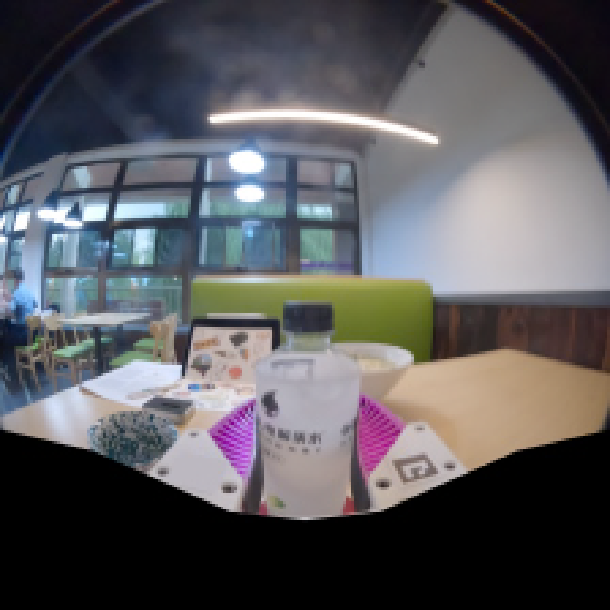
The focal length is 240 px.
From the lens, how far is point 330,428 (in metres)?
0.096

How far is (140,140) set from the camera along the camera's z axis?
210.0 cm

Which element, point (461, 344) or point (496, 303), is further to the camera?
point (461, 344)

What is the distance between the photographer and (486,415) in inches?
10.96

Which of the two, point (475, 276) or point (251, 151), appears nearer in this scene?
point (475, 276)

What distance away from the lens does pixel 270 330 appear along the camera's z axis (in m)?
0.661

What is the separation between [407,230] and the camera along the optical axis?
2182mm

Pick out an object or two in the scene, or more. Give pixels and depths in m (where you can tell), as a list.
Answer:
- clear plastic water bottle [306, 409]
- white bowl [374, 358]: 0.415 m
- light wooden table [505, 396]
- patterned box [227, 352]: 0.598 m

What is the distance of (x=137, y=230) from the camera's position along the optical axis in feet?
8.043

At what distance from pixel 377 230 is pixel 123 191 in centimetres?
360.7

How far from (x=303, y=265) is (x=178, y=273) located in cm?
165.5

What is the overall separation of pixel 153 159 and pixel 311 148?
7.924ft

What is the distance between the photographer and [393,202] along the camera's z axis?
2.395 meters

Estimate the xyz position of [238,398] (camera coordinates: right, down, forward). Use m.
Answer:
(-0.141, 0.196, 0.449)

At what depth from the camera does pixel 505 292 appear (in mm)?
1044

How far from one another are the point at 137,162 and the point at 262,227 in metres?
2.311

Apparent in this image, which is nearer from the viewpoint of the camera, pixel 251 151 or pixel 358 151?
pixel 251 151

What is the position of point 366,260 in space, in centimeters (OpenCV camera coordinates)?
(82.8, -60.5, 319.5)
